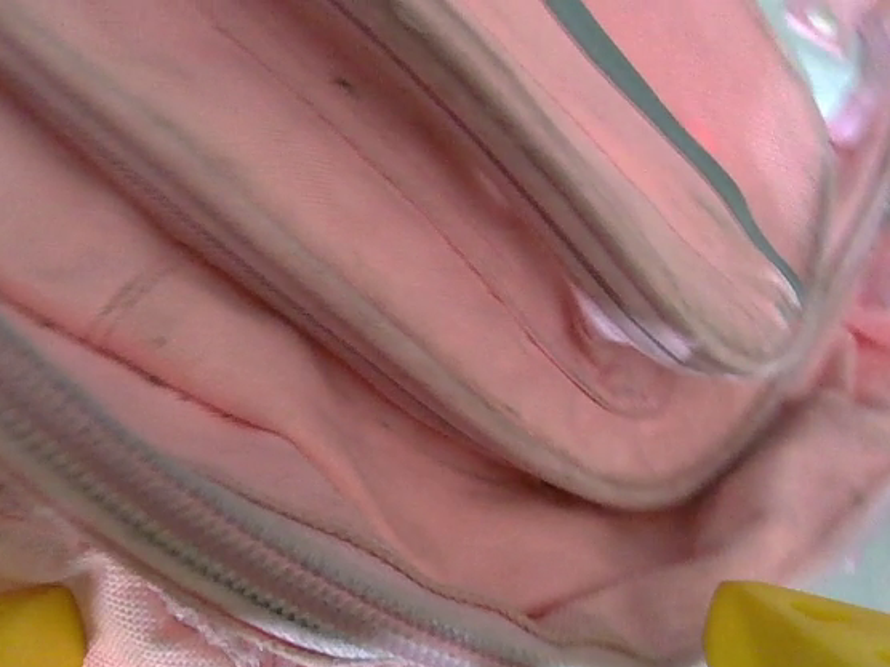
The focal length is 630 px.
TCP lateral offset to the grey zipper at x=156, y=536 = Left 3.0 cm
